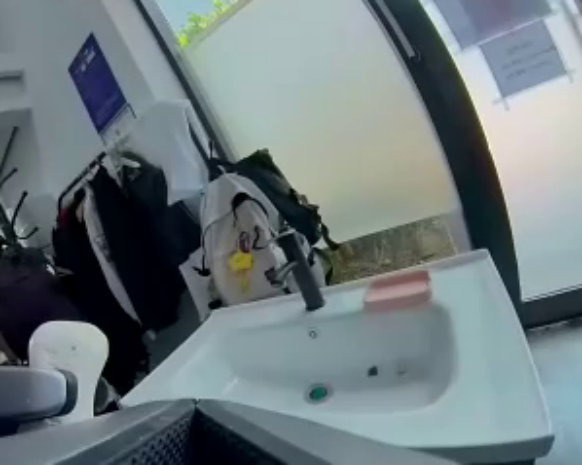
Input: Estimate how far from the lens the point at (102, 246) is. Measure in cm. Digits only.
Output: 99
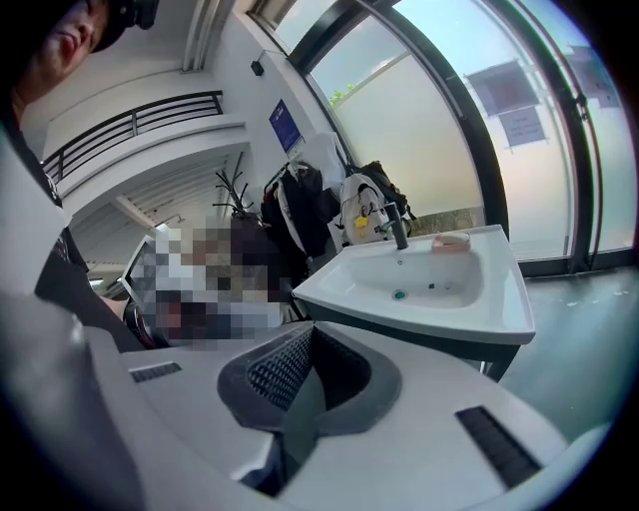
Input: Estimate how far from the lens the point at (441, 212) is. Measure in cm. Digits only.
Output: 97
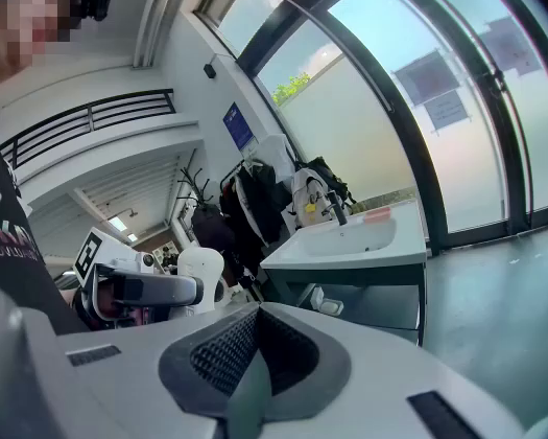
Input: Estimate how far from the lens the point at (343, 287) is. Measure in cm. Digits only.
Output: 83
